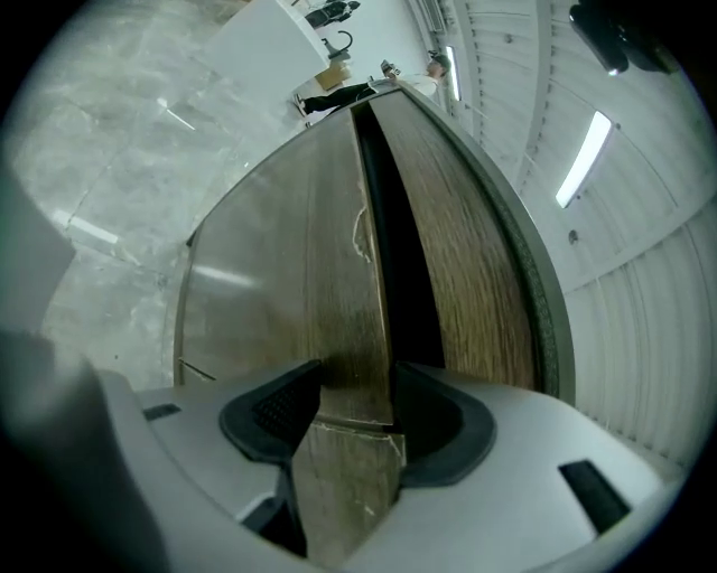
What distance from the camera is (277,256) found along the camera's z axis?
5.74 inches

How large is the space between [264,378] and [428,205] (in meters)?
0.129

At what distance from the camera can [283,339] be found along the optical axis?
0.122 metres

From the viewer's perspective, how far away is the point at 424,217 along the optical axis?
96 millimetres

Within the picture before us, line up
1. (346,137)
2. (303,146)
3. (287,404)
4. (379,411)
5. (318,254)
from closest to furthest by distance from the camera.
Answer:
(287,404) < (379,411) < (318,254) < (346,137) < (303,146)

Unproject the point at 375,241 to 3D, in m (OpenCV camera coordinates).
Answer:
(0.013, -0.027, 0.112)

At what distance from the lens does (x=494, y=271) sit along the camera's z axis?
7.2cm

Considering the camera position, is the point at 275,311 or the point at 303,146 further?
the point at 303,146

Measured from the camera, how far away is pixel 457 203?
0.088 metres

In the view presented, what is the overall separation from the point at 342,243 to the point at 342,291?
0.116ft

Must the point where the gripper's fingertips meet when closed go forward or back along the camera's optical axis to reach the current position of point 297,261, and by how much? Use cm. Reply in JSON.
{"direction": "forward", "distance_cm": 3.4}

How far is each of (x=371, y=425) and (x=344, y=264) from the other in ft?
0.358

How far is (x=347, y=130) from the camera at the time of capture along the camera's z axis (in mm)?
157

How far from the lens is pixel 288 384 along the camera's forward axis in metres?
0.063

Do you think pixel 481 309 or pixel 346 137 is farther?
pixel 346 137

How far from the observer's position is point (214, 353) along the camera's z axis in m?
0.155

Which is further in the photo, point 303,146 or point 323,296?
point 303,146

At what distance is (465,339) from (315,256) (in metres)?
0.115

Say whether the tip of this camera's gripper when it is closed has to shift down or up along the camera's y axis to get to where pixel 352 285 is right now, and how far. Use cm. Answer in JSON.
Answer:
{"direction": "up", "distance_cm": 5.0}

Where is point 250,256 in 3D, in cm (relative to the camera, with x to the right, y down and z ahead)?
(-11.0, -2.6, 15.7)

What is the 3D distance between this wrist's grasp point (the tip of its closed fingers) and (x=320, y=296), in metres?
0.050

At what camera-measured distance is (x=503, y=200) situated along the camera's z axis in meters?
0.074

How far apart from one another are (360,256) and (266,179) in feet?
0.754

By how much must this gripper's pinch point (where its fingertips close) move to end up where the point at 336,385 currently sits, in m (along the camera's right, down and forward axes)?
(-0.006, 0.015, -0.006)

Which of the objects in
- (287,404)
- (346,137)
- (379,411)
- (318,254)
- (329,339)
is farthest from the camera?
(346,137)

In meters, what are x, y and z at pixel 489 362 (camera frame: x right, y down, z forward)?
(0.062, 0.038, 0.063)

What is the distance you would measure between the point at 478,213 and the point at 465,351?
7.6 centimetres
